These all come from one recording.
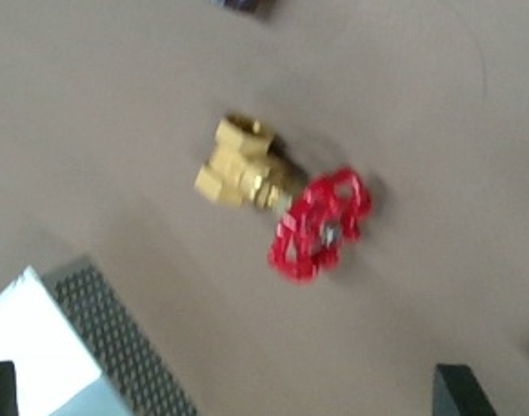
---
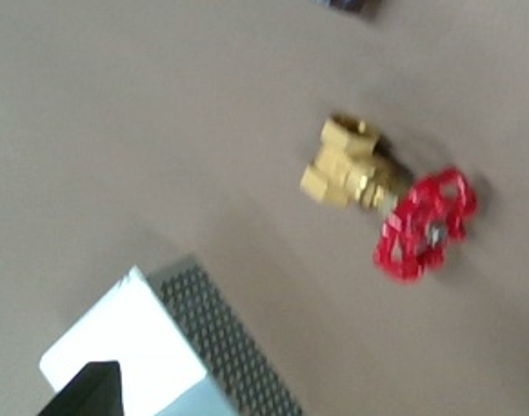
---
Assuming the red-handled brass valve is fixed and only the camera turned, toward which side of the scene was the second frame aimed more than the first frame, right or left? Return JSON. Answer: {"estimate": "left"}
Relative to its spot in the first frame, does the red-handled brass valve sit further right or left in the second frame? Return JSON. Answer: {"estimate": "right"}
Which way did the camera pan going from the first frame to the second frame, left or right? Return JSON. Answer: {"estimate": "left"}
